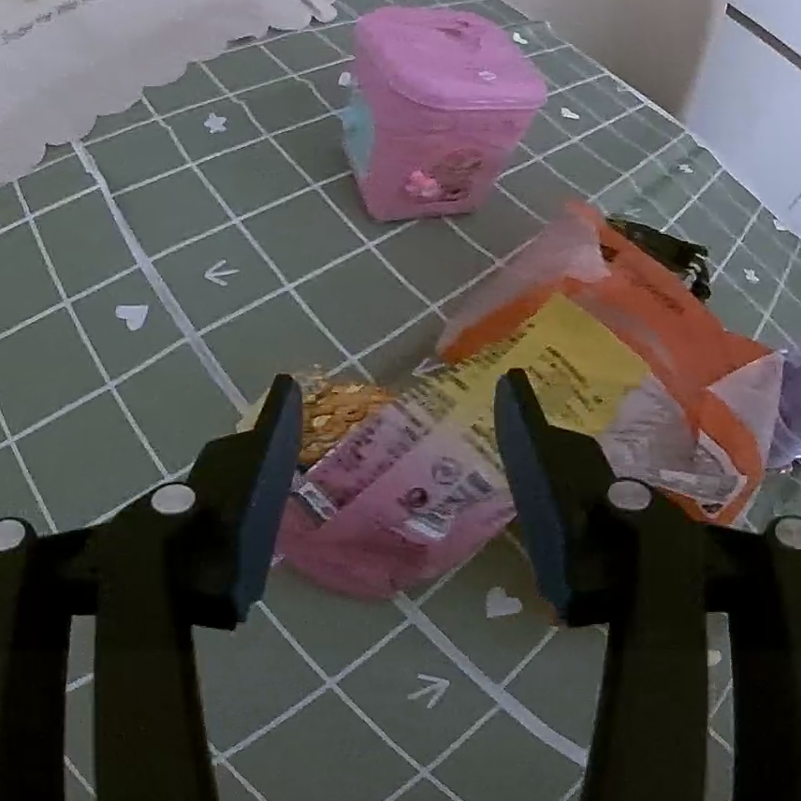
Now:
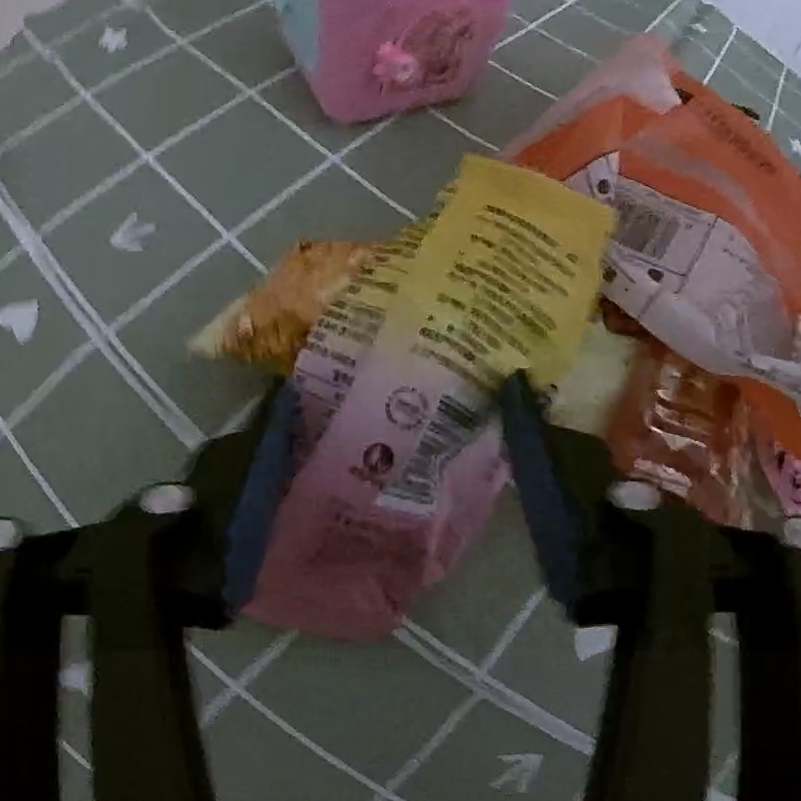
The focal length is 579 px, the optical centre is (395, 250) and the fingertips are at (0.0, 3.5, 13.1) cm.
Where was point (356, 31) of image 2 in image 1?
[395, 158]
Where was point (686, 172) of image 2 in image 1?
[606, 318]
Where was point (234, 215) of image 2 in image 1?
[294, 273]
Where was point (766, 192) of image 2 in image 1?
[674, 331]
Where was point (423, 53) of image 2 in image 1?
[443, 179]
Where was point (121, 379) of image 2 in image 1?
[203, 368]
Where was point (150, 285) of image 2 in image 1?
[230, 309]
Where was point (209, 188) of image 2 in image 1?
[278, 251]
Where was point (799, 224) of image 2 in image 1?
[701, 356]
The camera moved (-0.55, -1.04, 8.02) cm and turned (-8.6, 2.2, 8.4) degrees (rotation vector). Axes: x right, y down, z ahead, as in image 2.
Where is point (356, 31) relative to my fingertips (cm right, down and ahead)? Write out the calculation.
Same point in image 1: (395, 158)
Lens distortion: too large to triangulate
Depth by eye ≈ 17.3 cm
Right of the camera ≈ -1.2 cm
Down from the camera ≈ -6.9 cm
From the fingertips = (right, down, depth) - fingertips = (-1.2, -6.9, 17.3) - (0.0, 3.5, 13.1) = (-1.2, -10.4, 4.2) cm
Would the fingertips close on that exact spot? no
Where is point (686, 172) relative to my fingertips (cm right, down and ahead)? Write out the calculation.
Same point in image 1: (606, 318)
Lens distortion: too large to triangulate
Depth by eye ≈ 15.9 cm
Right of the camera ≈ 8.9 cm
Down from the camera ≈ -2.4 cm
From the fingertips = (right, down, depth) - fingertips = (8.9, -2.4, 15.9) - (0.0, 3.5, 13.1) = (8.9, -5.9, 2.8) cm
Would the fingertips close on that exact spot? no
